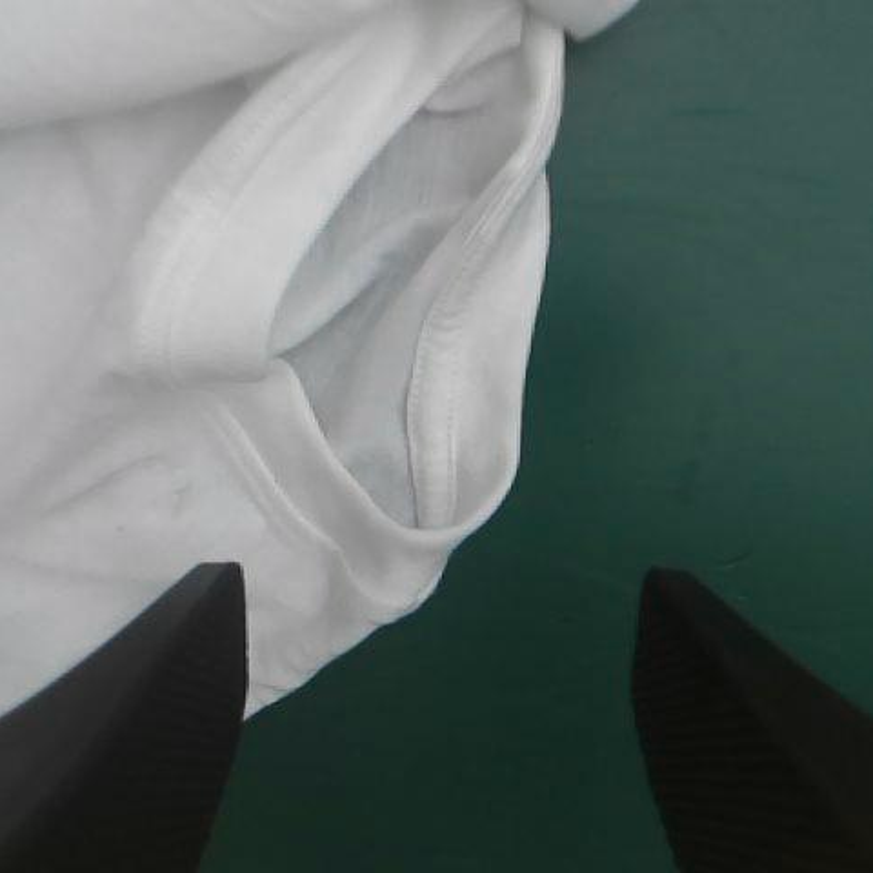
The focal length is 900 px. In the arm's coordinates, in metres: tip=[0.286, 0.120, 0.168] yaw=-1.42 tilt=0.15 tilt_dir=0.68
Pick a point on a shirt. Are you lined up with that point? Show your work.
Shirt: pixel (395, 348)
Going straight down, the gripper lands at: (463, 452)
Offset right in the image ≈ -0.016 m
Offset up in the image ≈ 0.023 m
Image right, in the arm's axes = (cos(yaw), sin(yaw)) = (cos(-1.42), sin(-1.42)) = (0.150, -0.989)
Image up, in the arm's axes = (-sin(yaw), cos(yaw)) = (0.989, 0.150)
Move = offset right * image right + offset up * image up = -0.016 * (0.150, -0.989) + 0.023 * (0.989, 0.150) = (0.020, 0.019) m
Target = tip + move = (0.286, 0.120) + (0.020, 0.019) = (0.306, 0.139) m
Length of the move = sqrt(0.020^2 + 0.019^2) = 0.028 m
Lined up (within 0.02 m)? 0.028 >= 0.02, so no
